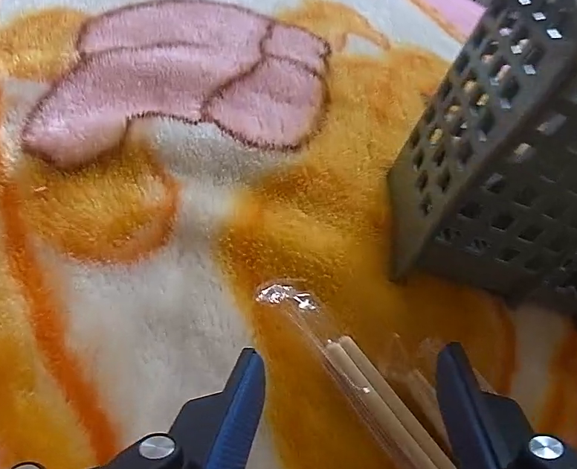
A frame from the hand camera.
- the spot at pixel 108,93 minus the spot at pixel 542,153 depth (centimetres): 6
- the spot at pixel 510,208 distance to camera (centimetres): 14
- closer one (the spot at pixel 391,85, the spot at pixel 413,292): spot at pixel 413,292
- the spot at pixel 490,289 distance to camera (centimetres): 18
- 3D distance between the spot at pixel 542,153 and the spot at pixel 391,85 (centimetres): 16
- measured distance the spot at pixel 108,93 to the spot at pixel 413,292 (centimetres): 15
